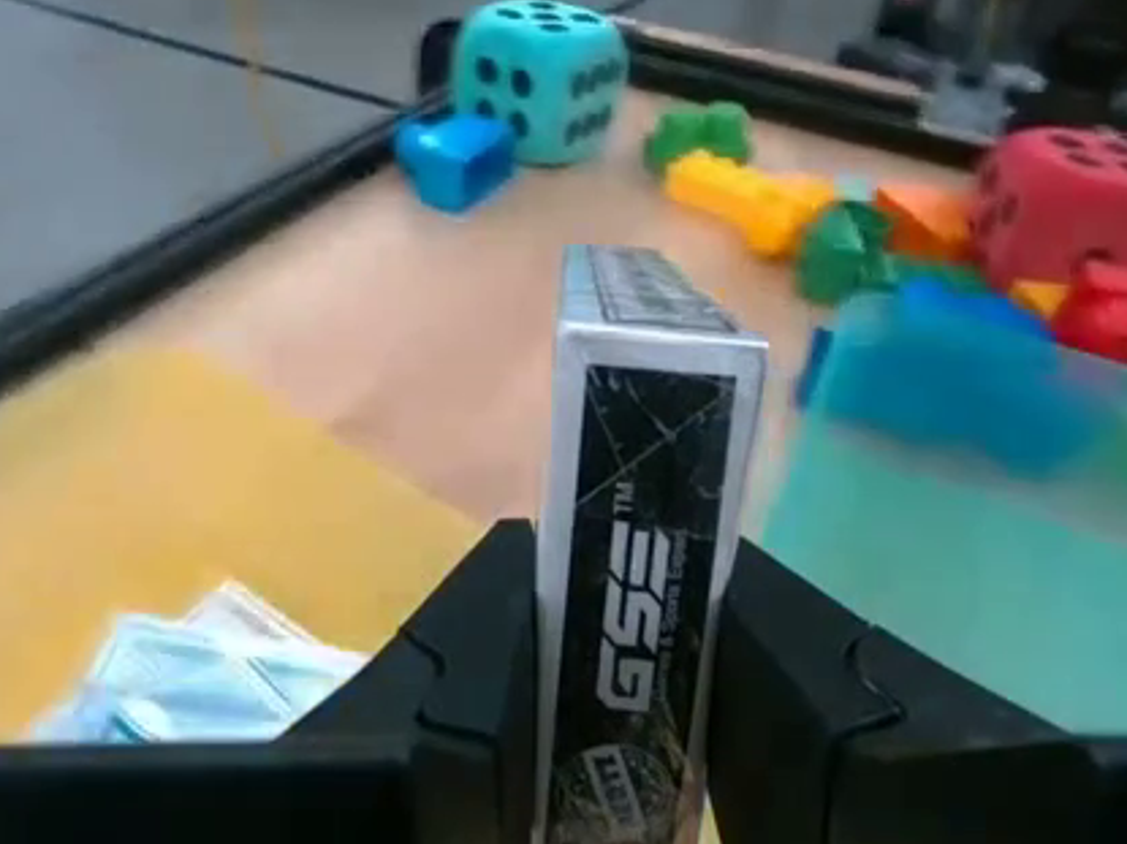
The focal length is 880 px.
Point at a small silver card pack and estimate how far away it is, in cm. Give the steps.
Location: (658, 440)
Endpoints: (539, 556), (725, 575)
Apparent size = √((725 - 539)² + (575 - 556)²) = 187 px
Real size ≈ 1.7 cm
Depth = focal length × real size / apparent size = 880 × 1.7 / 187 = 8.0 cm
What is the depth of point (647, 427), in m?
0.07
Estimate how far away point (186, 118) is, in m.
2.68
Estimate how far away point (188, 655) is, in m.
0.21
